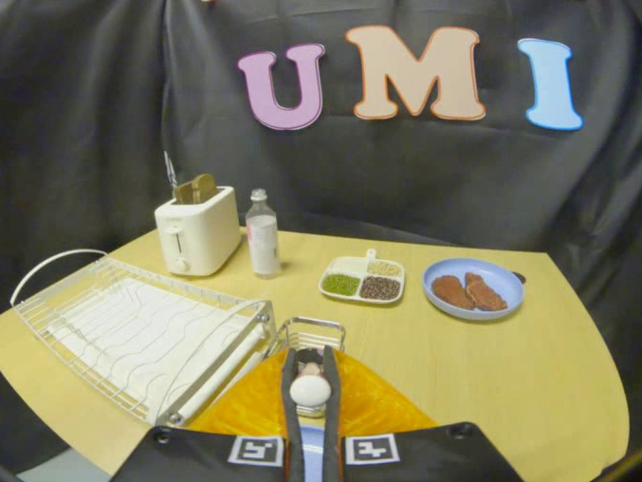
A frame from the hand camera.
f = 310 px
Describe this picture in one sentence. A gripper reaches over a light wooden table holding a wire rack, a toaster, a bottle and plates of food, with the letters U, M and I on a dark cloth behind.
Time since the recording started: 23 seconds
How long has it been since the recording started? It has been 23 seconds since the recording started.
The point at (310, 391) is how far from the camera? 10.0 centimetres
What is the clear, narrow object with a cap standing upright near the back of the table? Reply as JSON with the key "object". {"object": "bottle"}
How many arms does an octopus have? An octopus has eight arms.
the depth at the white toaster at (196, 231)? 58.5 centimetres
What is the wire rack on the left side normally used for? It is normally used for letting washed dishes dry.
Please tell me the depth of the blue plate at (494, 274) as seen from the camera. 53.4 centimetres
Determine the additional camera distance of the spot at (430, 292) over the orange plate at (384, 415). 40.5 centimetres
